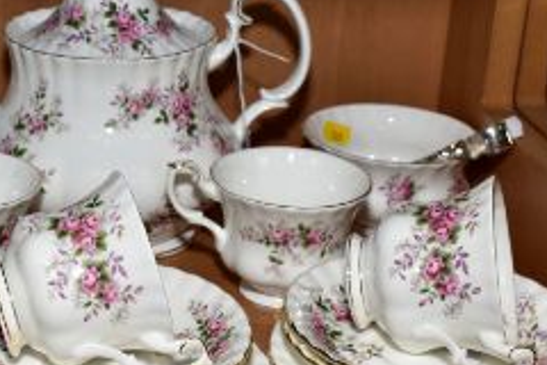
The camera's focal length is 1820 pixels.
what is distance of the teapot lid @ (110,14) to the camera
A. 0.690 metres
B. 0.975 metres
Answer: B
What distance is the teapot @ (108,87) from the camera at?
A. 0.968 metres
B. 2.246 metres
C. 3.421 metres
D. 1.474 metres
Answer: A
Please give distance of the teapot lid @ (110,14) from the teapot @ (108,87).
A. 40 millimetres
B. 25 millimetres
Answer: A
